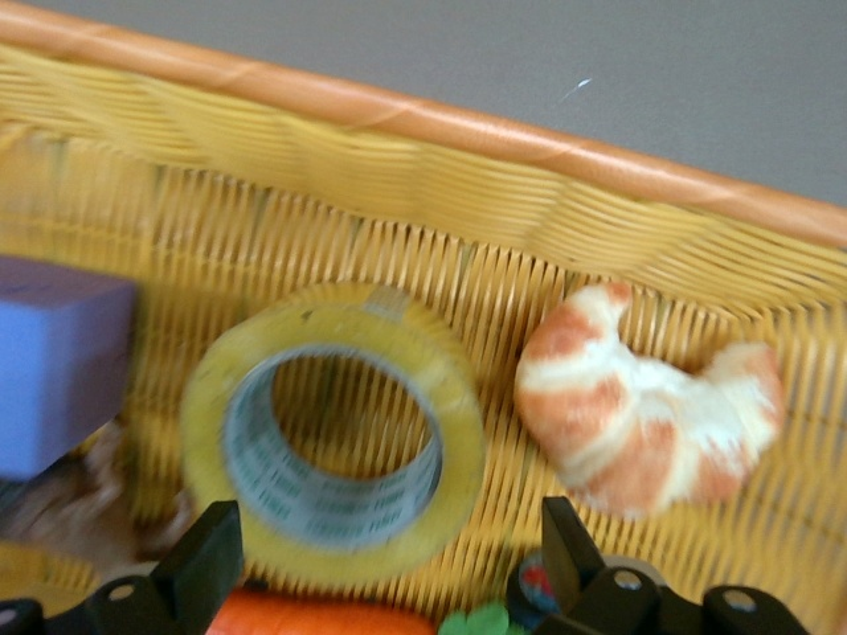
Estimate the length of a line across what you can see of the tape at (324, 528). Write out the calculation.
Real size ≈ 10.3 cm
Opposite edges: (184, 461), (478, 409)
Size in pixels = sqrt((478 - 184)^2 + (461 - 409)^2) = 299 px
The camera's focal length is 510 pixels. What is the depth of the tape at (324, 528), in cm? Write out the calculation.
Distance from the camera = focal length * real size / size in pixels = 510 * 10.3 / 299 = 17.6 cm
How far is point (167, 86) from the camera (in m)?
0.144
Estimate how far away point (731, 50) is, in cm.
19.6
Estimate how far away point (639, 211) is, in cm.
15.4
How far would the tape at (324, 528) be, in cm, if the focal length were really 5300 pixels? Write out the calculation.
Distance from the camera = focal length * real size / size in pixels = 5300 * 10.3 / 299 = 182.6 cm
